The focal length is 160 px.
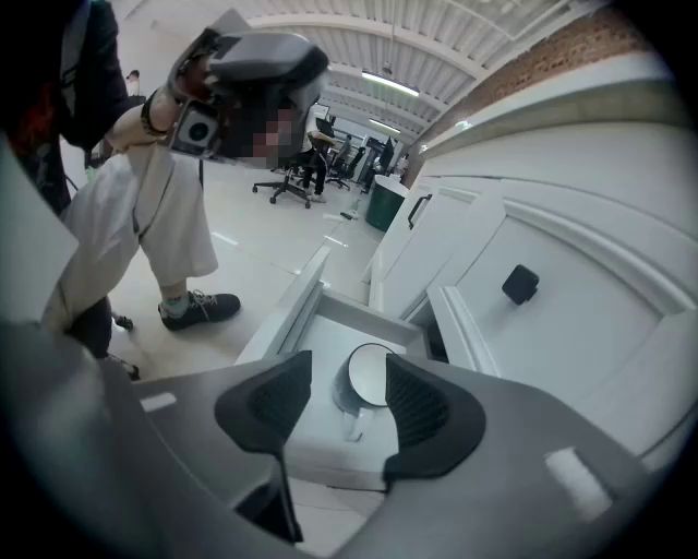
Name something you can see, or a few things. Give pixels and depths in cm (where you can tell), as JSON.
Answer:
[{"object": "mug", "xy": [369, 380]}, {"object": "drawer wall", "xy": [286, 314], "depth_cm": 14.5}]

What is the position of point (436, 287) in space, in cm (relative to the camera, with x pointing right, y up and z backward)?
(14.2, -1.8, -25.1)

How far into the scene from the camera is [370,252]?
1448 mm

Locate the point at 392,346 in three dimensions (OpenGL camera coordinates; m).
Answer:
(0.087, -0.144, -0.319)

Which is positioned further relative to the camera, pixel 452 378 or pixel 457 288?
pixel 457 288

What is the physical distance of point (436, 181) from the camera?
43.6 centimetres

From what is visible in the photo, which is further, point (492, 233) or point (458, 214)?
point (458, 214)

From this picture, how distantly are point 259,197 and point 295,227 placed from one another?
2.414ft

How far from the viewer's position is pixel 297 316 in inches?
7.94

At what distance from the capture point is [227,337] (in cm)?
48.5

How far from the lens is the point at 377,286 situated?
0.599 m

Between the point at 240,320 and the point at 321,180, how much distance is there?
2.099 metres

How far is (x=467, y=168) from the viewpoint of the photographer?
0.273 metres

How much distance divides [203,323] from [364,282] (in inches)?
33.19

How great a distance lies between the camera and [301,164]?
159.3 centimetres

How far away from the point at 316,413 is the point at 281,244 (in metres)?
1.028

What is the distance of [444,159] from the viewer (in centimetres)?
42.5

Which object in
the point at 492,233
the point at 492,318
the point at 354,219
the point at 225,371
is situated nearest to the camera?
the point at 225,371
